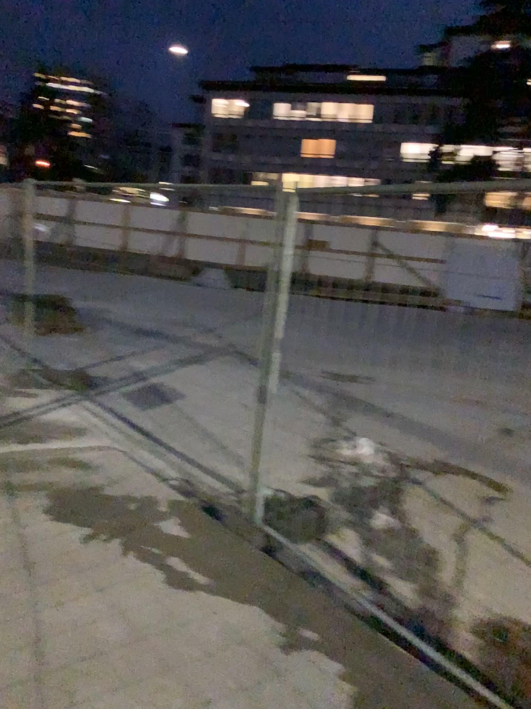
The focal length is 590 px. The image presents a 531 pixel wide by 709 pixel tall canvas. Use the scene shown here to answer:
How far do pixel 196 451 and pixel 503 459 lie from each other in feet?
8.13

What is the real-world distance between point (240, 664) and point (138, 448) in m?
2.48

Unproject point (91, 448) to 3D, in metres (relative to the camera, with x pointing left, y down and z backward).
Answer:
(1.27, 0.75, -4.32)

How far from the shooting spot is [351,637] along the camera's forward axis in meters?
2.37

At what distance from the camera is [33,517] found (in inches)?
125

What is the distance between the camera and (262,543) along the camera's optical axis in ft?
10.1

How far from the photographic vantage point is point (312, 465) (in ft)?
14.4

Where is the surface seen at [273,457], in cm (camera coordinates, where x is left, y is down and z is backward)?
(-7, 84, -448)

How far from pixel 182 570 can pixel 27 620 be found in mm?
706

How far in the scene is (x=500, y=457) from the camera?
4801 millimetres

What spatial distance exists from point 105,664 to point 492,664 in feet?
5.27

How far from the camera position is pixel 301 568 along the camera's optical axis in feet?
9.51

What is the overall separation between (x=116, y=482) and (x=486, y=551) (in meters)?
2.30

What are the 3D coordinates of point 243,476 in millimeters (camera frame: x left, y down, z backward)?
(145, 887, -4027)

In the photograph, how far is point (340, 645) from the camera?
2297 millimetres

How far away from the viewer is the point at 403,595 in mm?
2904

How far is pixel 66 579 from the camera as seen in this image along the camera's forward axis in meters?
2.59
